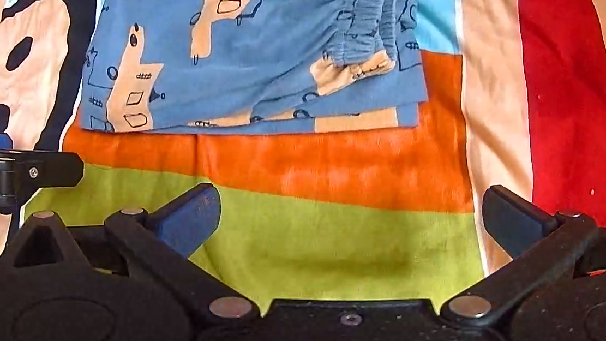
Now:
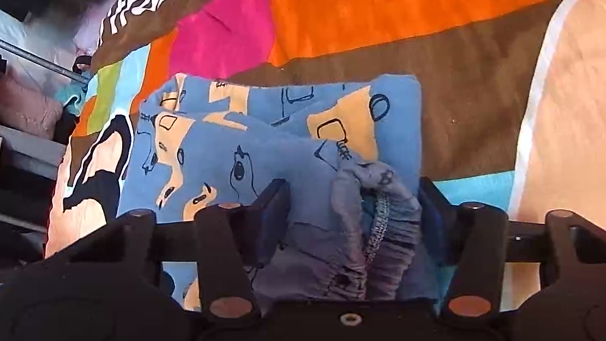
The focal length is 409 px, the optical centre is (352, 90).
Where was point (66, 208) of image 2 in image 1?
[6, 16]
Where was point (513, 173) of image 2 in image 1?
out of view
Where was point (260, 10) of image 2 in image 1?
out of view
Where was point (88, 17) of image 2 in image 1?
out of view
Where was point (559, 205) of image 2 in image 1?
out of view
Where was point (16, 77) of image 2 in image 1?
out of view
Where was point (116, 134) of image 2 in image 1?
out of view
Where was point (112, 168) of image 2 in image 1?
out of view
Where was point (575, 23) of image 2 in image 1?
out of view
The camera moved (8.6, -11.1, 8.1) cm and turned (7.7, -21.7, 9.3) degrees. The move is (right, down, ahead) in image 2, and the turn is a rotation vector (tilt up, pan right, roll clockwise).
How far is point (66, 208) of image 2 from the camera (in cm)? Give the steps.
Same point in image 1: (6, 16)
Lens distortion: too large to triangulate
Estimated depth ~ 36.9 cm
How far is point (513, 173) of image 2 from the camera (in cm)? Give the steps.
Same point in image 1: out of view, so can't triangulate
Estimated depth ~ 13.6 cm
